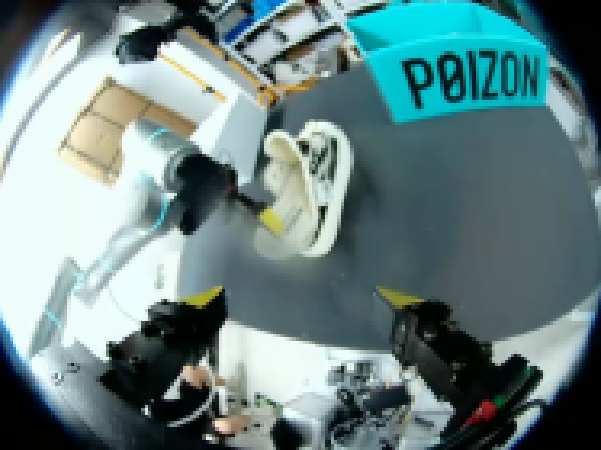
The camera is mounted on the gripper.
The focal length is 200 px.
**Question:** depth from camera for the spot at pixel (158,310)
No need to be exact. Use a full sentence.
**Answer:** From the viewpoint of this photo, the spot at pixel (158,310) is 65 mm away.

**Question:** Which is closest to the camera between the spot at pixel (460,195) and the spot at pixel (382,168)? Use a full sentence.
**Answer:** Weighing the spot at pixel (460,195) against the spot at pixel (382,168) for camera distance, the nearer is the spot at pixel (460,195).

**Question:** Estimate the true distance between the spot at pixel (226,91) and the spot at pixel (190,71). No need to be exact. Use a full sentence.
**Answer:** The spot at pixel (226,91) and the spot at pixel (190,71) sit about 528 mm from each other.

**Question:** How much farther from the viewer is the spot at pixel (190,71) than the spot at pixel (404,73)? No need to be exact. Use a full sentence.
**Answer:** The front-to-back separation from the spot at pixel (404,73) back to the spot at pixel (190,71) is 1231 mm.

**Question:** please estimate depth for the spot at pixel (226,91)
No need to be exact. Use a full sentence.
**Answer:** From the viewpoint of this photo, the spot at pixel (226,91) is 1812 mm away.

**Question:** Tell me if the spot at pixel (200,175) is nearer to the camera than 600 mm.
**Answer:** Yes.

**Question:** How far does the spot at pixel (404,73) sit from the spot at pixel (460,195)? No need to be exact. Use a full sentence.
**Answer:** The estimated distance from the spot at pixel (404,73) to the spot at pixel (460,195) is 198 mm.

